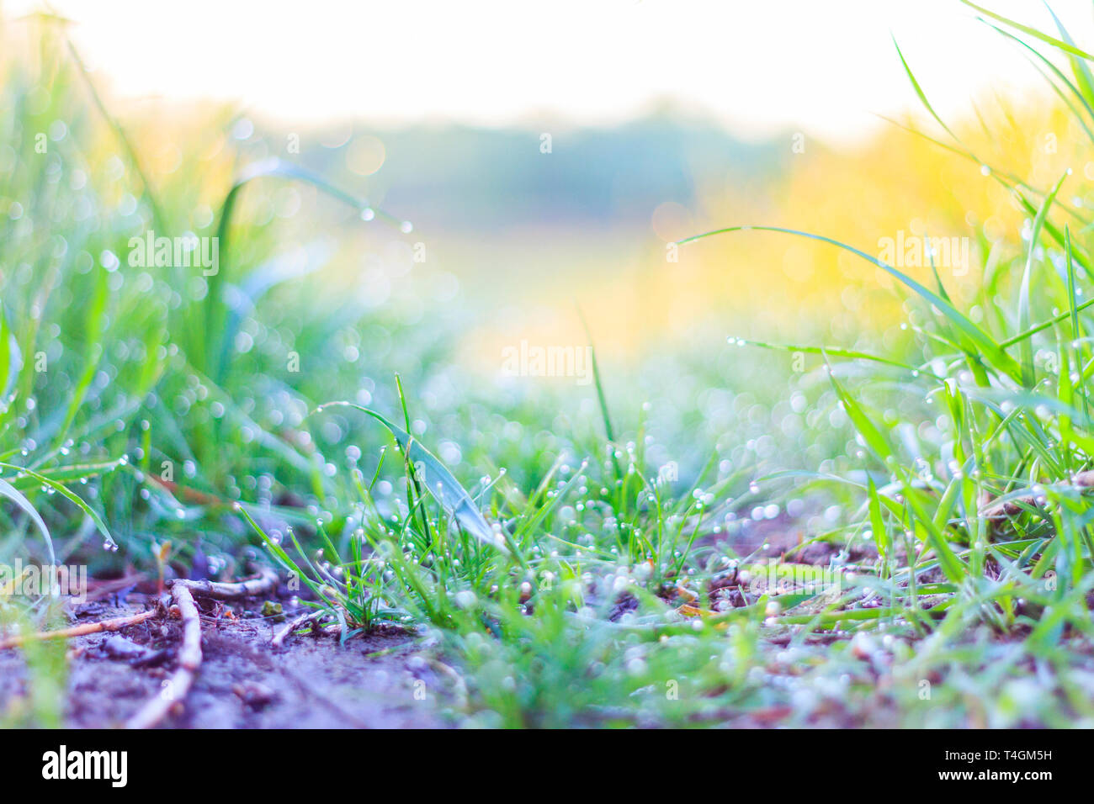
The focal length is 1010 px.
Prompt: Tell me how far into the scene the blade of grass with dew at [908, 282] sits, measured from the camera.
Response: 24.2 centimetres

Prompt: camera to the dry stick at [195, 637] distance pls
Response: 23.3 centimetres

